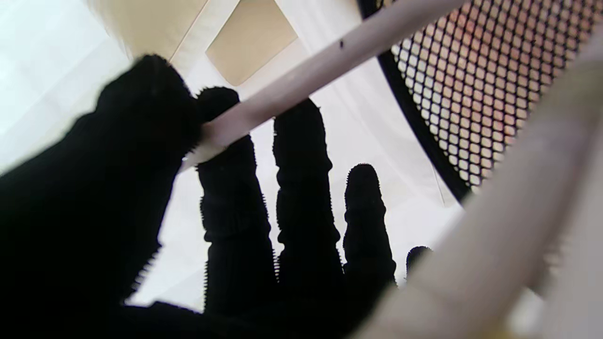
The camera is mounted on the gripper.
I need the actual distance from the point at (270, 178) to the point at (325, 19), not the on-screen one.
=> roughly 23.8 centimetres
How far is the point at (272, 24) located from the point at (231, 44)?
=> roughly 6.3 centimetres
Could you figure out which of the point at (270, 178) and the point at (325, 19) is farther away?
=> the point at (270, 178)
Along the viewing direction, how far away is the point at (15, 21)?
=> roughly 36.8 centimetres
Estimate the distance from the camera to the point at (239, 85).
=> roughly 36.8 centimetres
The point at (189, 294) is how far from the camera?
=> roughly 52.6 centimetres
